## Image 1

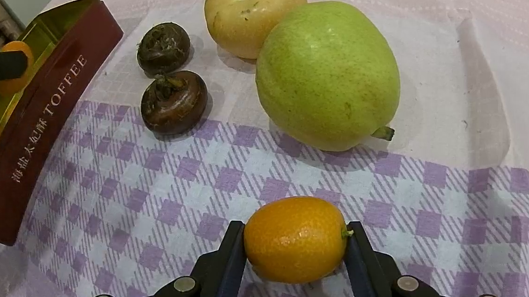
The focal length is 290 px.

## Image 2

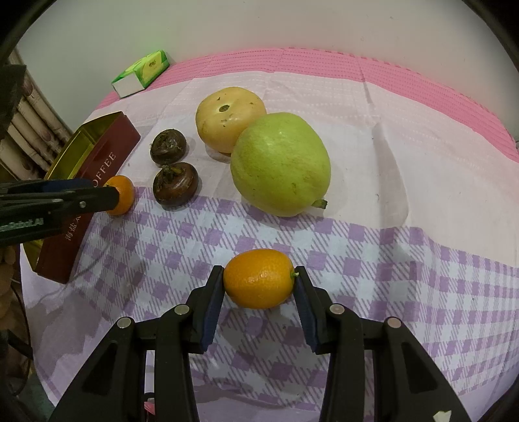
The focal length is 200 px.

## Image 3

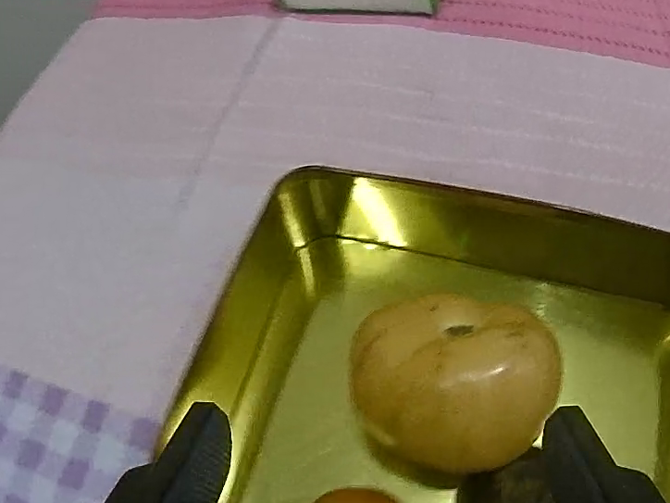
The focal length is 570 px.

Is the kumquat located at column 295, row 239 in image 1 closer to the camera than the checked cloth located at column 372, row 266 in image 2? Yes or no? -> Yes.
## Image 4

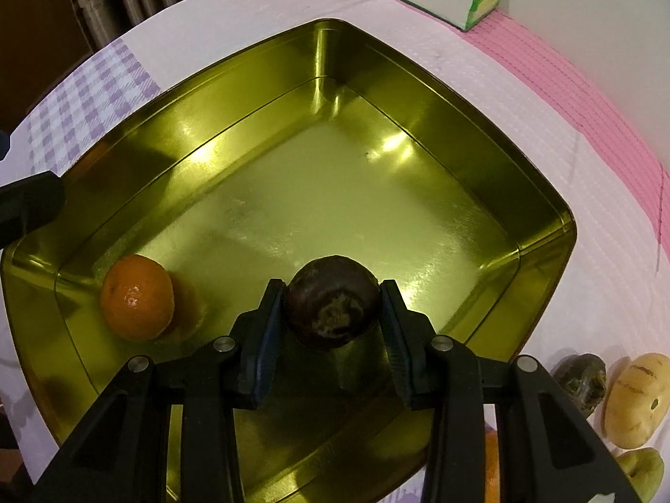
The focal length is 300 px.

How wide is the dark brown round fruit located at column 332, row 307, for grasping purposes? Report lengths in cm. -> Roughly 3.7 centimeters.
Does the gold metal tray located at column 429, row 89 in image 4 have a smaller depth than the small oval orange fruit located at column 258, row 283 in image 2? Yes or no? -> No.
